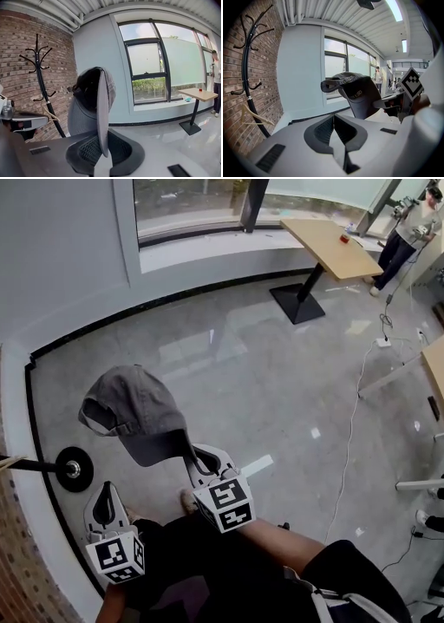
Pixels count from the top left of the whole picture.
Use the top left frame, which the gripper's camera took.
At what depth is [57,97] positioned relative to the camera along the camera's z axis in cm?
85.7

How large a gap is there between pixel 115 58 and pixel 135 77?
62.1cm

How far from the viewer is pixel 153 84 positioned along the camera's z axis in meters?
1.43

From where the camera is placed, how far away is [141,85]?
149.9 centimetres

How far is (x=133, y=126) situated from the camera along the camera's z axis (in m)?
1.23

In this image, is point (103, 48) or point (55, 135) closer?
point (55, 135)

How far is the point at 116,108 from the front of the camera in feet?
4.43

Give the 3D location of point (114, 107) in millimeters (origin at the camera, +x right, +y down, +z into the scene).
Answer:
(95, 432, 1361)

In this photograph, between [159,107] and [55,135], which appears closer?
[55,135]

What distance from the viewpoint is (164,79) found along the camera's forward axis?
1350mm

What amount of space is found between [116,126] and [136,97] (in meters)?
0.89

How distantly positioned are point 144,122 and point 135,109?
37.0cm

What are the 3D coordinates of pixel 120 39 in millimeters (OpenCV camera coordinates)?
(220, -1018, 1154)

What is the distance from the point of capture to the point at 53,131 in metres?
0.61

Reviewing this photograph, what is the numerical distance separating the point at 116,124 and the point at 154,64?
168.4cm

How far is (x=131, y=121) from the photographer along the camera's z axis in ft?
4.25

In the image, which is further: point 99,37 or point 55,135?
point 99,37
